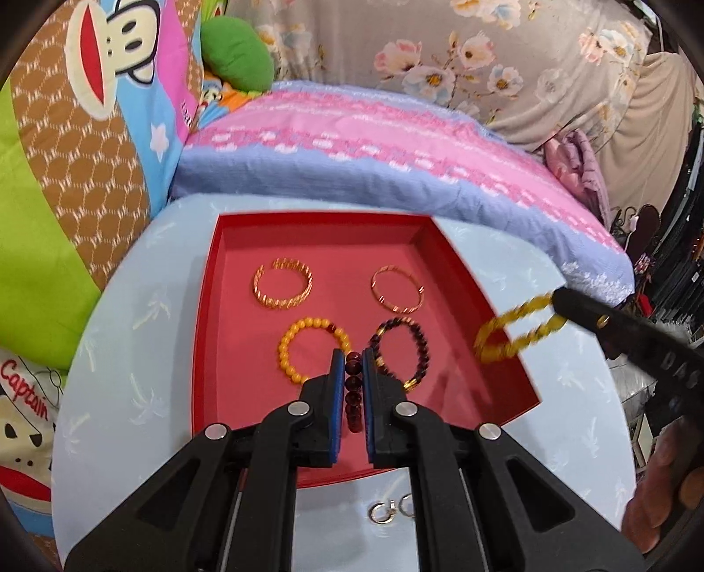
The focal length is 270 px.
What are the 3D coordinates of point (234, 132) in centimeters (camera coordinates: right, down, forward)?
(-22.9, -29.8, 43.0)

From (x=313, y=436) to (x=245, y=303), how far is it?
19.0 cm

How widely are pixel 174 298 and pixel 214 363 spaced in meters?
0.088

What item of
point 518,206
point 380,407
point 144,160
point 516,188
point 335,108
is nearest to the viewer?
point 380,407

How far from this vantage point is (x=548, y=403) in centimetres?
21.4

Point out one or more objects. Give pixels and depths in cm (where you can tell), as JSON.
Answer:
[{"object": "thin copper-coloured bangle", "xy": [397, 289]}, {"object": "orange bead bracelet", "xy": [313, 348]}, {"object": "twisted gold bangle", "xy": [284, 284]}, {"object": "shallow red cardboard tray", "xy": [207, 317], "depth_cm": 18.7}, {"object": "dark red round-bead bracelet", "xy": [352, 392]}]

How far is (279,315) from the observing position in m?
0.236

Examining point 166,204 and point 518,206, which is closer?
point 166,204

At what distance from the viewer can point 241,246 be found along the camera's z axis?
0.275 meters

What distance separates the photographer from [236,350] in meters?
0.206

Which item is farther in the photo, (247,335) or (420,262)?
(420,262)

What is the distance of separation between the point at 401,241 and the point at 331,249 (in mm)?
89

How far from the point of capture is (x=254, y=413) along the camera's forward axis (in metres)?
0.175

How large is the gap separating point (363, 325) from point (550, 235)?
0.483 m

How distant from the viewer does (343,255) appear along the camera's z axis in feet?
0.992

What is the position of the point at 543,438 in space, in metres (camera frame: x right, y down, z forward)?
(0.191, 0.152, 0.187)

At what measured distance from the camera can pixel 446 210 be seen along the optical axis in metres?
0.432

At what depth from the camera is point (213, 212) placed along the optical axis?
322mm
